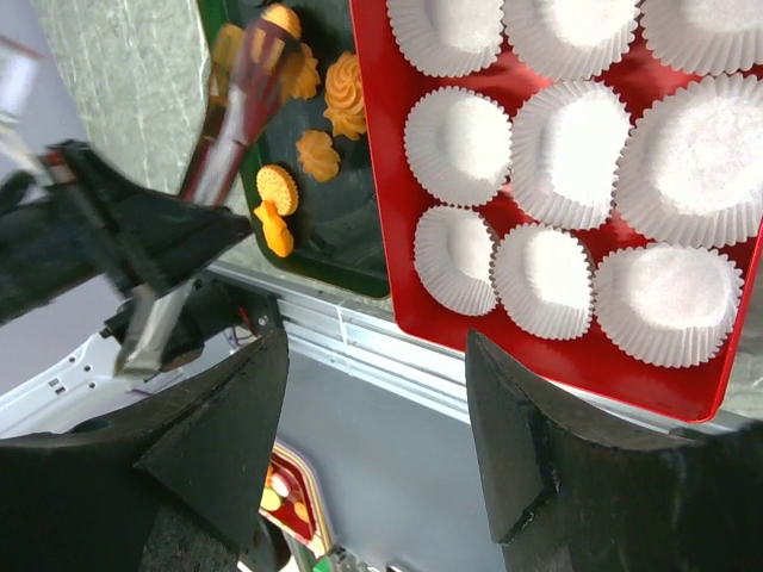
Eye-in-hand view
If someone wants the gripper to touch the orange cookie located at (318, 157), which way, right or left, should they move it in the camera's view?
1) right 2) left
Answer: 2
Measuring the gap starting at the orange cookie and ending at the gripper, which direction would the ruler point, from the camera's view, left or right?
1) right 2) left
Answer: 1
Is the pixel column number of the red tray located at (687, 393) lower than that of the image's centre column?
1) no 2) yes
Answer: 1
